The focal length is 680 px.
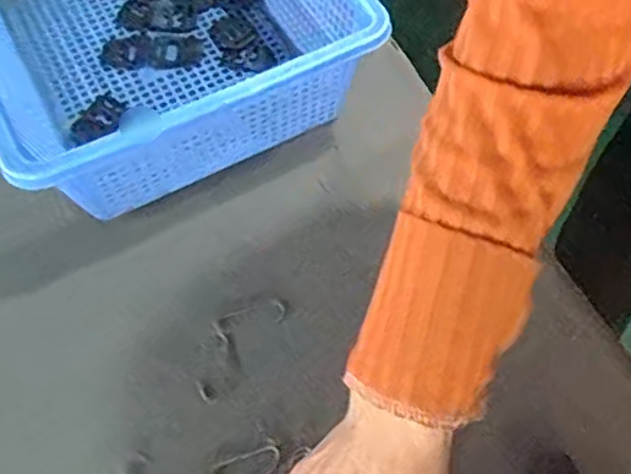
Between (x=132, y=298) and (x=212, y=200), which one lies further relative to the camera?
(x=212, y=200)

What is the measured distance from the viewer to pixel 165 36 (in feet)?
1.796

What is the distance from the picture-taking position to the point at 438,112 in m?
0.289

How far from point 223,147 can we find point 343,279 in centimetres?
11.8

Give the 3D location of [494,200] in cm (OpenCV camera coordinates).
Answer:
(7.4, -1.5, 27.4)

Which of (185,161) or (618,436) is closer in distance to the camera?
(618,436)

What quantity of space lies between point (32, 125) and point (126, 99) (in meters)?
0.066

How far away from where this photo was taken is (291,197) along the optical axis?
0.482 metres

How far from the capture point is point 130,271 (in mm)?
449

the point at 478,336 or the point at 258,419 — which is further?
the point at 258,419

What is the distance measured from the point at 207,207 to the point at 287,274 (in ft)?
0.251

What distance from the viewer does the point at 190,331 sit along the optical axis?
42.5 centimetres

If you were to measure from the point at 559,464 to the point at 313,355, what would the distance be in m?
0.155

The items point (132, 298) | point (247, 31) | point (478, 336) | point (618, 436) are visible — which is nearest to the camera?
point (478, 336)

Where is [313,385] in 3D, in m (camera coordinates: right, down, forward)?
(0.000, 0.087, 0.412)

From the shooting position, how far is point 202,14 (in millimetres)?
559

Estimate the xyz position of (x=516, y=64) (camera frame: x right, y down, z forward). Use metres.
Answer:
(0.082, -0.070, 0.265)

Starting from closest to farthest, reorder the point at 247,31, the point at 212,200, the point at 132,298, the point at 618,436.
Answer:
the point at 618,436
the point at 132,298
the point at 212,200
the point at 247,31

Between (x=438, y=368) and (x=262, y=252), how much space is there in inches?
7.94

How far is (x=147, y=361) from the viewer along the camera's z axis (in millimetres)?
414

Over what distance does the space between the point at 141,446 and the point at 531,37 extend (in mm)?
298

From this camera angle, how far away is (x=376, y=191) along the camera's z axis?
476 mm

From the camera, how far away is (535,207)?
279 mm
